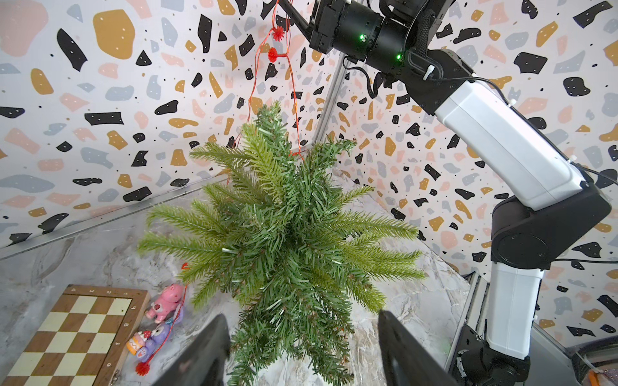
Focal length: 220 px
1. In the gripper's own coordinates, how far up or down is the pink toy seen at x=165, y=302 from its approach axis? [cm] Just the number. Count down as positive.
24.3
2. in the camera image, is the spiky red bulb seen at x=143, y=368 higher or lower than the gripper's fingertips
lower
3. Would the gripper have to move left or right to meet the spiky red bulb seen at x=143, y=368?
left
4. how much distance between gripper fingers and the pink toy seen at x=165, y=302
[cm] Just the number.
40.8
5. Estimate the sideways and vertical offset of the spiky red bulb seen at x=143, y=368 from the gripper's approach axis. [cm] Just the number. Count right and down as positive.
(-25.7, 28.8)
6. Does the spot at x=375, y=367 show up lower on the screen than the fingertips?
yes
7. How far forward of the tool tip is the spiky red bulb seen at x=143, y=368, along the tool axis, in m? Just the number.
0.132
